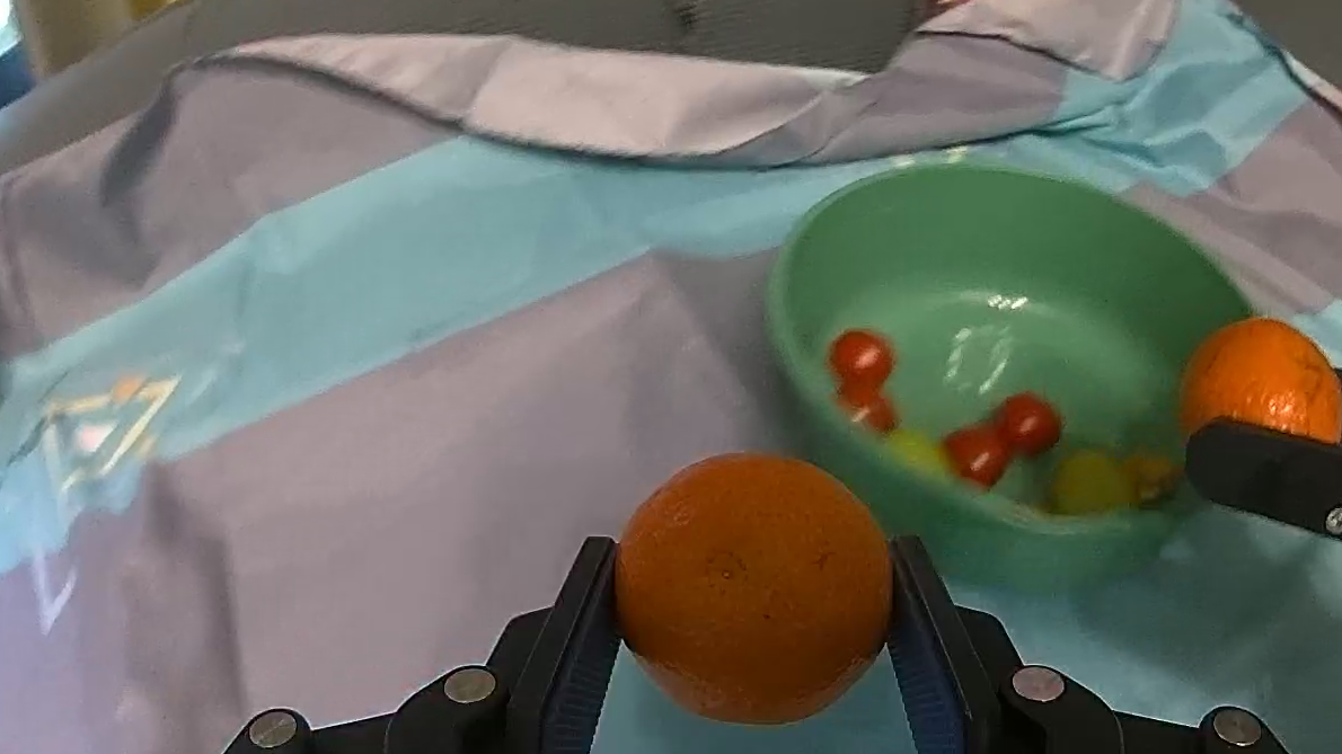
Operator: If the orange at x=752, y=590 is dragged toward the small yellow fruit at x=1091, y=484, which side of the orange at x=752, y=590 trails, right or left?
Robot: left
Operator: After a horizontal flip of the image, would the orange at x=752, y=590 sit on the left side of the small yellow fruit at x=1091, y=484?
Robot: no
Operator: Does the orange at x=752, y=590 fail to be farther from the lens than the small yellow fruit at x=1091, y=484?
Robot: yes
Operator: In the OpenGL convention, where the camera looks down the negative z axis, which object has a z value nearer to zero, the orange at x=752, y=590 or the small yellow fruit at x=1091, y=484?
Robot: the orange
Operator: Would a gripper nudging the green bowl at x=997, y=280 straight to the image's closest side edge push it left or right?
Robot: right
